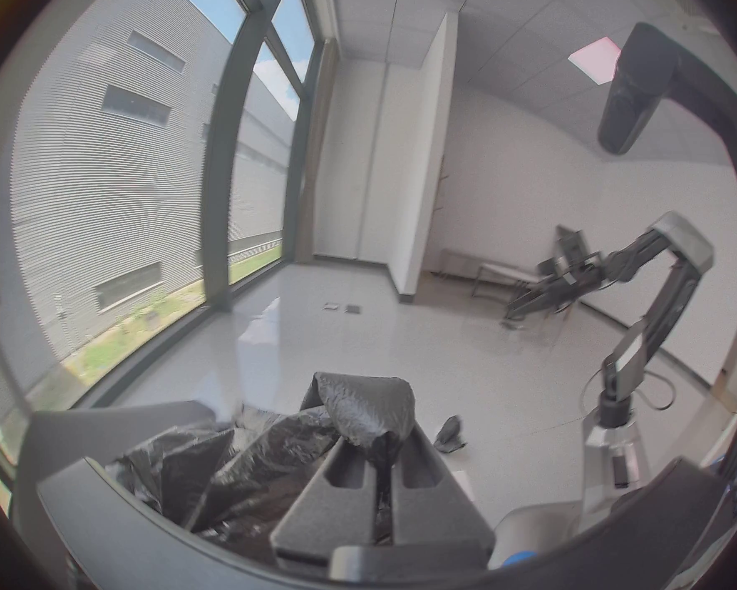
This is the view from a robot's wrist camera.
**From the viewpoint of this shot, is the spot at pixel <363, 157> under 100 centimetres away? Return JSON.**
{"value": false}

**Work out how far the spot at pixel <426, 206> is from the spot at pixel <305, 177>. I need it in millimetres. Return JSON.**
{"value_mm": 1555}

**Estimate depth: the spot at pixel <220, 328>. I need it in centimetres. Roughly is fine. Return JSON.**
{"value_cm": 110}

